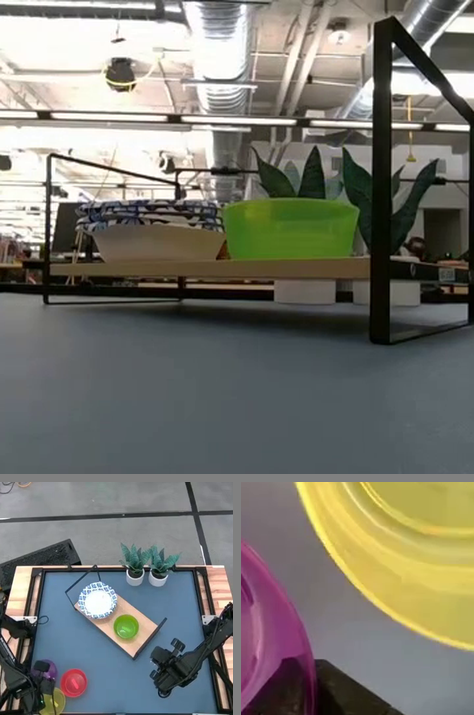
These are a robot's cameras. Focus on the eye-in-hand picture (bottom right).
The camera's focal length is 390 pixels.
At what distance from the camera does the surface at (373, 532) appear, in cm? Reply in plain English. Along the camera's viewing axis, the surface at (373, 532) is 14.2 cm out.
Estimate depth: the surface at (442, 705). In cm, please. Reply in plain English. The surface at (442, 705) appears at a camera distance of 19.2 cm.
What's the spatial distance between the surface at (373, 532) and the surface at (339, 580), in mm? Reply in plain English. distance from the surface at (373, 532) to the surface at (339, 580) is roughly 23 mm
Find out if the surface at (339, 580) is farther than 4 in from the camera yep
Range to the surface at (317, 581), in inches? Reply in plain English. The surface at (317, 581) lies at roughly 5.8 in from the camera.
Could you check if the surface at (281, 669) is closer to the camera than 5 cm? nope
